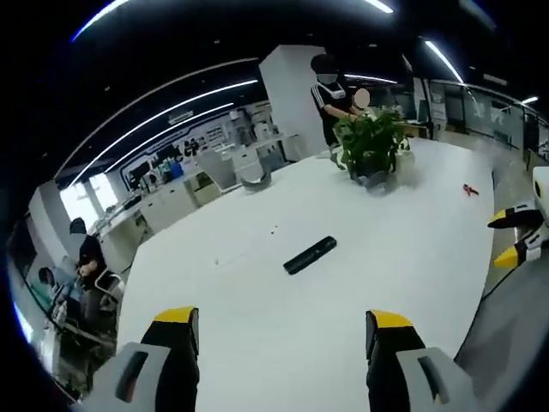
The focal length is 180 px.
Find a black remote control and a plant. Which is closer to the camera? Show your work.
Black remote control: at (310, 255), depth: about 45.0 cm
Plant: at (371, 146), depth: about 61.0 cm
Comparison: 45.0 < 61.0
Answer: black remote control
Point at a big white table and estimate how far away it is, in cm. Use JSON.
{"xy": [283, 335], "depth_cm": 29.9}
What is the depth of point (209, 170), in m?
1.389
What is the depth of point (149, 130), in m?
3.427
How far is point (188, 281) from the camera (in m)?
0.497
